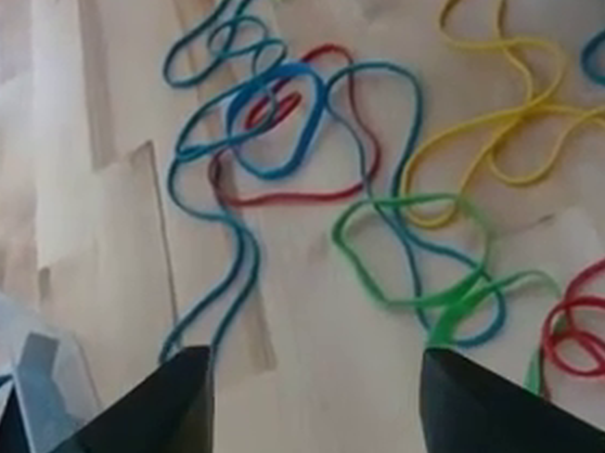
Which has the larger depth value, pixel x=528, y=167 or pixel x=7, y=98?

pixel x=7, y=98

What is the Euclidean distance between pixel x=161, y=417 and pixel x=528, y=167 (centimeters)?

22.3

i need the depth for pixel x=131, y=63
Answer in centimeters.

42.3

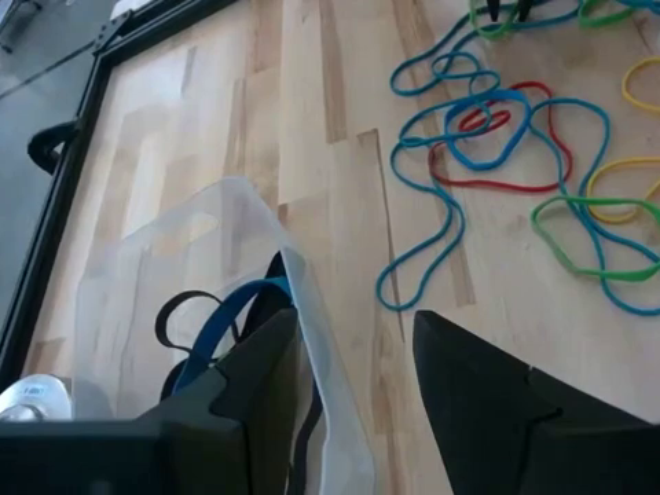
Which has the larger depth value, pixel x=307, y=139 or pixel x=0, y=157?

pixel x=0, y=157

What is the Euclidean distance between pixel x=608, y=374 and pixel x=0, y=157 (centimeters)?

335.0

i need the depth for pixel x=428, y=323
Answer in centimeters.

9.7

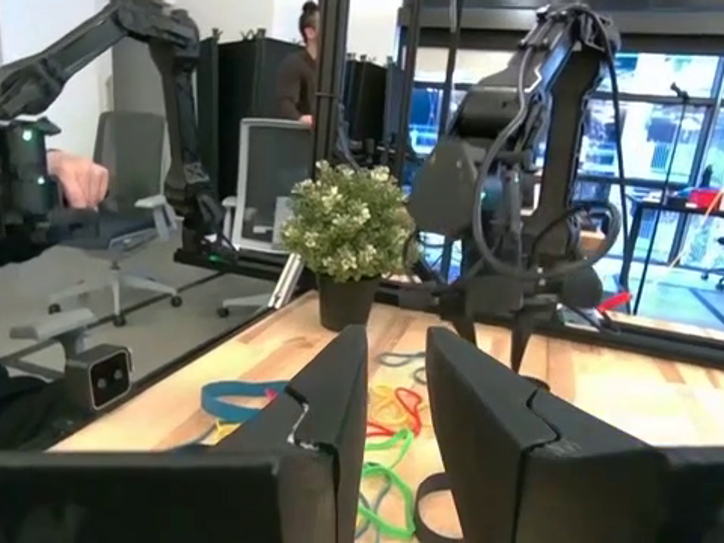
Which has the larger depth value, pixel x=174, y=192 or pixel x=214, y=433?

pixel x=174, y=192

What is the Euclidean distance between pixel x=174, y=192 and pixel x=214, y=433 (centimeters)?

57.7

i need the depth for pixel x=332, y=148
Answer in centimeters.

75.4

